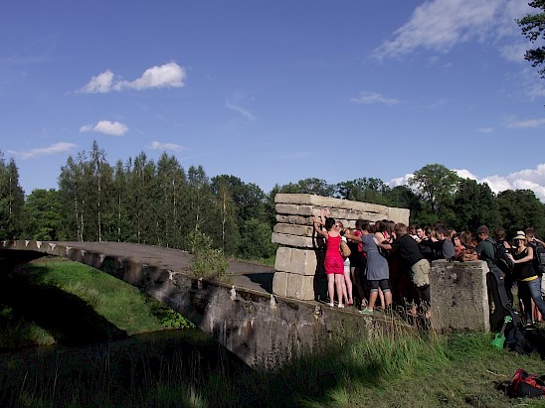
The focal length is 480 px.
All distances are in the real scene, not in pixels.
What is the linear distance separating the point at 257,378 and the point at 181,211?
37436 mm

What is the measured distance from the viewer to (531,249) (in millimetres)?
7423

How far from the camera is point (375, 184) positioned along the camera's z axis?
254ft

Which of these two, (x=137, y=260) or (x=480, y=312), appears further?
(x=137, y=260)

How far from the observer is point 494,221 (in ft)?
171

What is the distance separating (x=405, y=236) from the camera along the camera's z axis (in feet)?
24.3

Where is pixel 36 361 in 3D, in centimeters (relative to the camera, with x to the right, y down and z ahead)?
(-794, 531, 1618)

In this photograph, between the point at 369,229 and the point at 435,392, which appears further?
the point at 369,229

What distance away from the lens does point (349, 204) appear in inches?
356

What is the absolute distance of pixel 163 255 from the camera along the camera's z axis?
15704mm

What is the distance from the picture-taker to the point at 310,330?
7663 millimetres

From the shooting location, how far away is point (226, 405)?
427 cm

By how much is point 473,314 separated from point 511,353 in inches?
23.3

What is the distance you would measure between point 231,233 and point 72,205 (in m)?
14.1

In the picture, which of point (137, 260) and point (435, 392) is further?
point (137, 260)

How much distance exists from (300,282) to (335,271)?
83 centimetres

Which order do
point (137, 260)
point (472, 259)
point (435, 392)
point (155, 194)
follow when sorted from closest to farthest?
point (435, 392)
point (472, 259)
point (137, 260)
point (155, 194)

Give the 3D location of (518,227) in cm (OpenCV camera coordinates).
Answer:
(2677, 258, 5345)

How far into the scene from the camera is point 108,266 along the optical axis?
1327cm

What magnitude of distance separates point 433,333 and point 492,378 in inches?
46.1

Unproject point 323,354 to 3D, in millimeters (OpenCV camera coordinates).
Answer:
(620, 1836, 5934)

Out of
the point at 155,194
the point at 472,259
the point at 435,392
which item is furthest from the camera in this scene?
the point at 155,194

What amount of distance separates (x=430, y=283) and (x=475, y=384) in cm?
183
